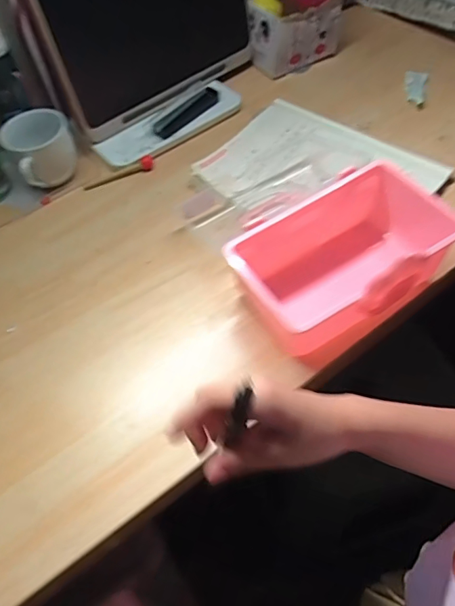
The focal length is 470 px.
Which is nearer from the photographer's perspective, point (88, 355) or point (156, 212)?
point (88, 355)

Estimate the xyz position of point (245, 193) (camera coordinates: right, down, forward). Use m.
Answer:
(0.020, -0.127, 0.568)

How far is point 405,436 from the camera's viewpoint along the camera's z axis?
0.303m

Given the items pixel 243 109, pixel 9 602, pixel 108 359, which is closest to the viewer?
pixel 9 602

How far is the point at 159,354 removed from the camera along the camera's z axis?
45.4cm

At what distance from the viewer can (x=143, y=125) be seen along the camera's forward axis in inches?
25.16

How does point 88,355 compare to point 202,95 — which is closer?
point 88,355

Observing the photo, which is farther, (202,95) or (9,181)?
(202,95)

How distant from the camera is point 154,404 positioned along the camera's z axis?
42.0 centimetres

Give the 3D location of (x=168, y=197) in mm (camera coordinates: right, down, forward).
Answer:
(-72, -126, 577)

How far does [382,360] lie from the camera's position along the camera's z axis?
860mm

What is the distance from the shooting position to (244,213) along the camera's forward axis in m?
0.548

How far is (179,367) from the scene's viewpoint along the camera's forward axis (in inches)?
17.56

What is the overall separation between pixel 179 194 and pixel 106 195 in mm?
94

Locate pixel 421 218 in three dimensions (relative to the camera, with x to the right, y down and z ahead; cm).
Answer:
(19.8, -8.5, 50.5)

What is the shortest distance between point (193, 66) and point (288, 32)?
0.458 ft

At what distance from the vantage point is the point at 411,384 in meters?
0.858

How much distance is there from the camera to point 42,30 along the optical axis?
0.546m

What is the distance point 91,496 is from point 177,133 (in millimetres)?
474

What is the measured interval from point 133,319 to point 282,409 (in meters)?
0.246

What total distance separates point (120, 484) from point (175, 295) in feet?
0.659

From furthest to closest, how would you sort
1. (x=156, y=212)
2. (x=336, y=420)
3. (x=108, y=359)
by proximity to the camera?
(x=156, y=212)
(x=108, y=359)
(x=336, y=420)

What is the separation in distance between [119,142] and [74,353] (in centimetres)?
32.1
